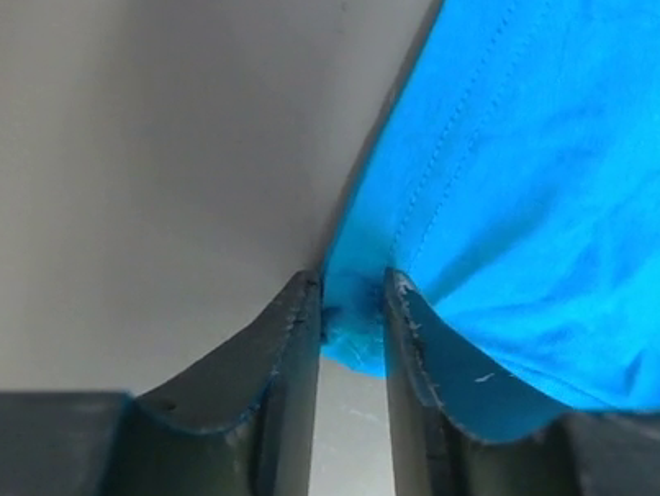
What distance separates the shirt near (632, 138) from the camera? (in metres)
Along the camera's viewing axis, the shirt near (632, 138) is 0.139 m out.
The point at (143, 190) is how far from the shirt near (632, 138)? (in metres)
The direct distance between the shirt near (632, 138) and the point at (143, 190) works out to 0.108 m.
Depth to the point at (143, 190), please. (in metres)
The camera sees the point at (143, 190) at a depth of 0.137 m.
Estimate the camera's range to the point at (375, 184). (in metres)
The picture puts the point at (375, 184) at a depth of 0.140 m.
Looking at this photo, what's the depth of the point at (20, 374)? (in metres)
Seen from the camera, the point at (20, 374) lies at a depth of 0.151 m.
The point at (644, 267): more than 0.06 m from the lens or not? Return a boolean.
True
How far into the scene is the point at (346, 308), counting from the camera? (in metres)
The distance between the lens and the point at (346, 308) is 0.150 m.
